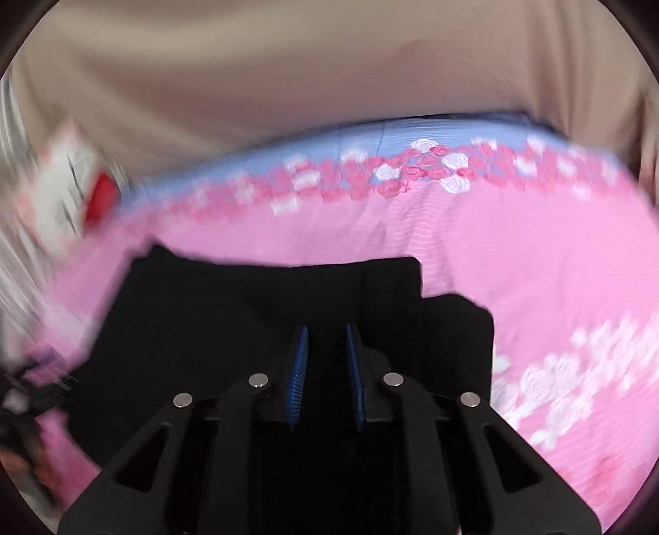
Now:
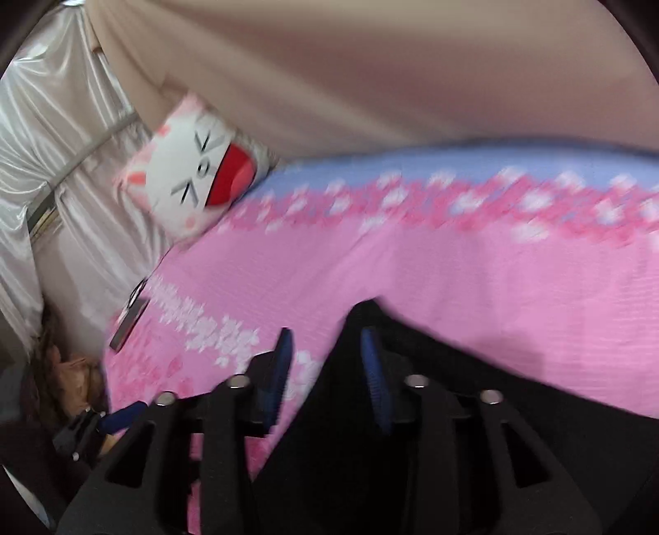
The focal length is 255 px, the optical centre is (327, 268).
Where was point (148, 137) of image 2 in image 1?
[34, 158]
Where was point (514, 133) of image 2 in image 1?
[304, 125]
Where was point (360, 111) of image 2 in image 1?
[180, 128]
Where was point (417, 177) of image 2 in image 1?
[215, 178]
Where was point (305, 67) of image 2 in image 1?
[141, 96]
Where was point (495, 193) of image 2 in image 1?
[263, 179]
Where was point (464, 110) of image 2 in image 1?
[253, 115]
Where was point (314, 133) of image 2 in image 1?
[152, 150]
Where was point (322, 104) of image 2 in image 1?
[155, 126]
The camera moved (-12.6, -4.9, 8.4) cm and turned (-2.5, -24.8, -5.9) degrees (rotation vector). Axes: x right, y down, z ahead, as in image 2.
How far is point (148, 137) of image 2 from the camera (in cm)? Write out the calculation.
In image 1: (34, 158)
Lens distortion: too large to triangulate
Estimated depth ~ 57.2 cm
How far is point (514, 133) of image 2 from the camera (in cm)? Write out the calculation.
In image 1: (304, 125)
Lens distortion: too large to triangulate
Estimated depth ~ 25.0 cm
